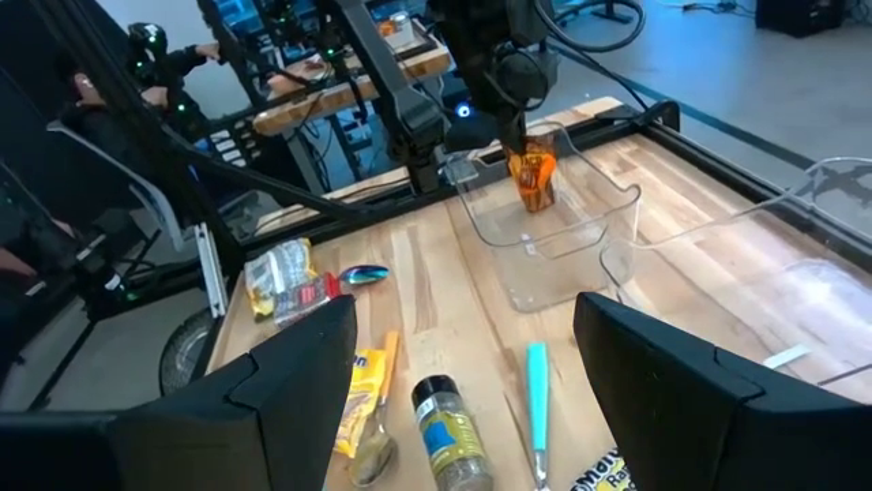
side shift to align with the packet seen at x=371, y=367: Left by 7.7 cm
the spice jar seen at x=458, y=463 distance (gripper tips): 27.4 cm
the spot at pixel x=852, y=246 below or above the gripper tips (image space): Above
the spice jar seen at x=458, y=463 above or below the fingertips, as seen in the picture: Below
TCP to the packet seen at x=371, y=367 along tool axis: 29.5 cm
